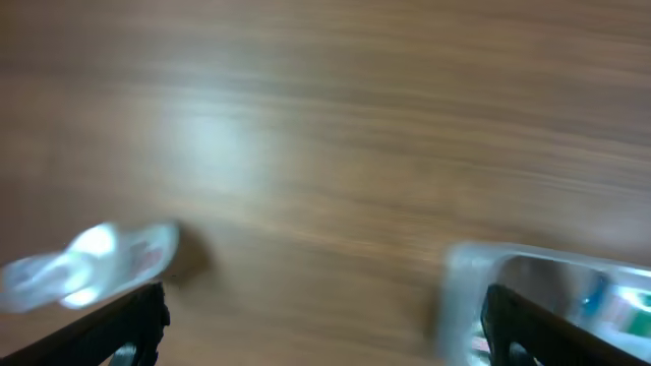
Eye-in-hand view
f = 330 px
remaining end effector advance to the white bottle at pixel <109, 260> (millimeters)? -> 116 millimeters or so.
State whether the white bottle at pixel <109, 260> appears left or right of the gripper. -> Left, as far as I can tell.
